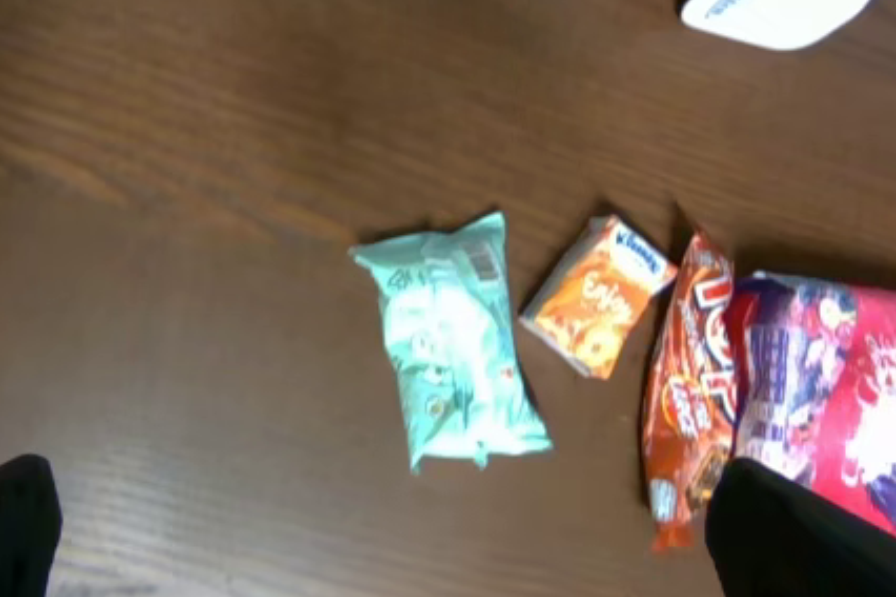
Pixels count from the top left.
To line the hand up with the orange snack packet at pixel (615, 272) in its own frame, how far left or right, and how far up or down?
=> Move the gripper 12.1 cm right and 9.2 cm down.
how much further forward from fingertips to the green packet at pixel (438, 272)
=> 23.4 cm ahead.
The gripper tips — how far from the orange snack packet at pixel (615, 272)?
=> I estimate 28.7 cm.
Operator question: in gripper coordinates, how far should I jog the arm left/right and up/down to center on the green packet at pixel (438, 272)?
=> To center the green packet at pixel (438, 272) on the tool axis, the gripper moves 2.9 cm right and 8.8 cm down.
